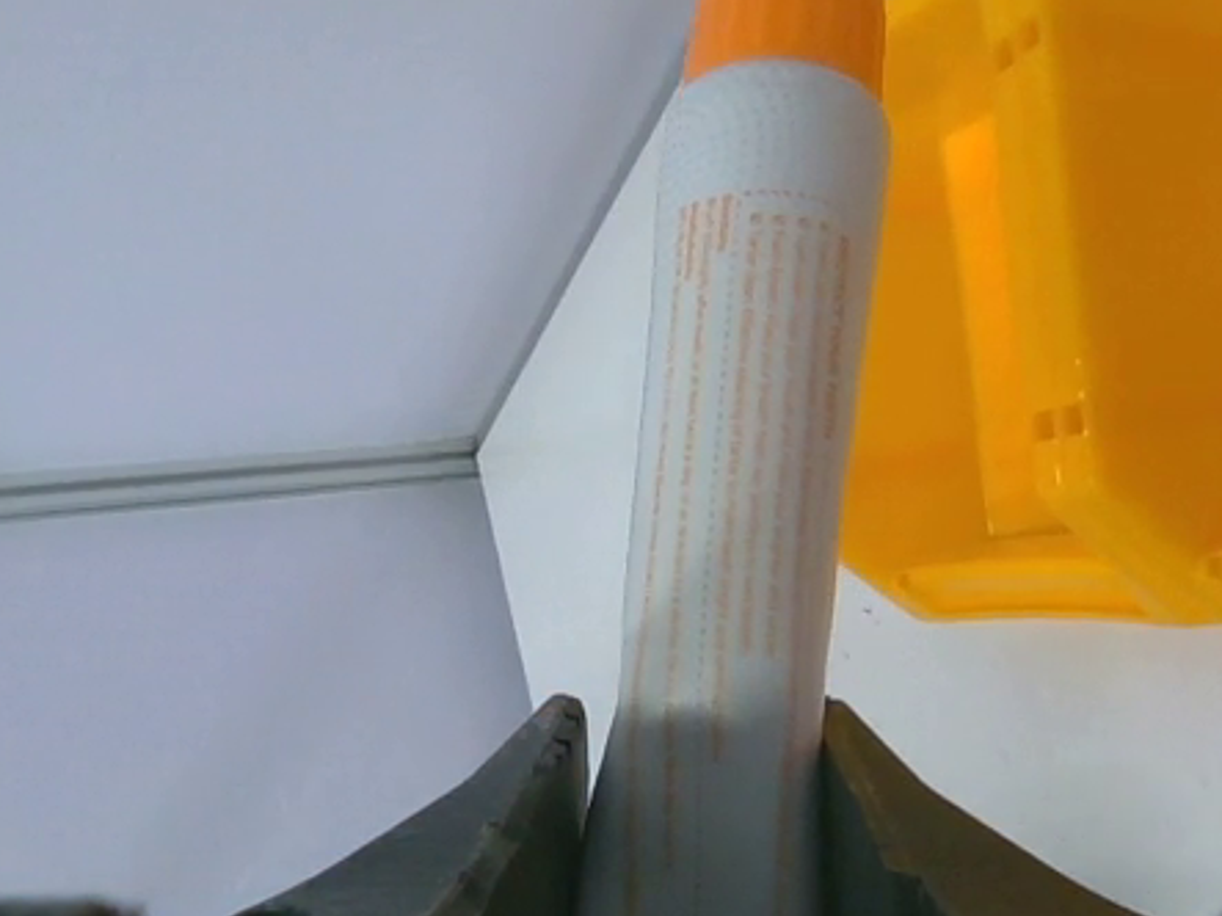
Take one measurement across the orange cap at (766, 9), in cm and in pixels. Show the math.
Physical span ≈ 2.4 cm
Opposite edges: (699, 4), (883, 20)
Apparent span = √((883 − 699)² + (20 − 4)²) = 185 px
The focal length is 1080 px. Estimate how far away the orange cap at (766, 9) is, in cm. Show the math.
Distance from the camera = focal length × physical span ÷ apparent span = 1080 × 2.4 ÷ 185 = 14.0 cm
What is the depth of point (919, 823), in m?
0.097
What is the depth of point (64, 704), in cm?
81.5
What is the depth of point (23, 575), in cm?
82.9
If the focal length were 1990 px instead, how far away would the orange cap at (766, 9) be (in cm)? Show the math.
Distance from the camera = focal length × physical span ÷ apparent span = 1990 × 2.4 ÷ 185 = 25.8 cm
